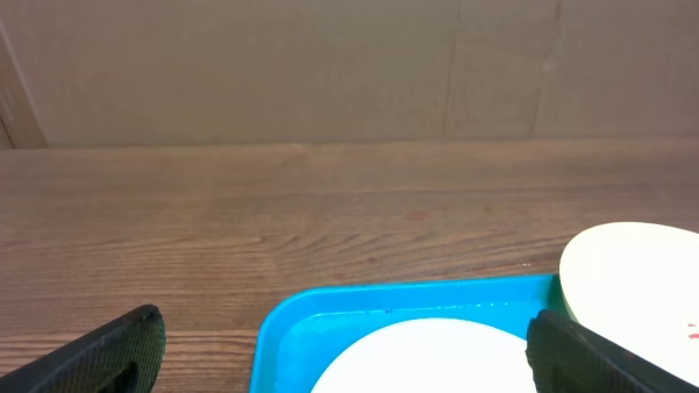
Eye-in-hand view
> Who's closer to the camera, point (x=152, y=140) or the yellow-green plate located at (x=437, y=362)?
The yellow-green plate located at (x=437, y=362)
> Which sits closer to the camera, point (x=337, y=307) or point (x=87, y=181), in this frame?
Point (x=337, y=307)
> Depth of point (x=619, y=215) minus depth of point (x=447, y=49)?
About -13.6 cm
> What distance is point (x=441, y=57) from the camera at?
About 55.7 cm
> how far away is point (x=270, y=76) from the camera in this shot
About 56.4 cm
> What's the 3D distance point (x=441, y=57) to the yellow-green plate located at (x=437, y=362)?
About 44.4 cm
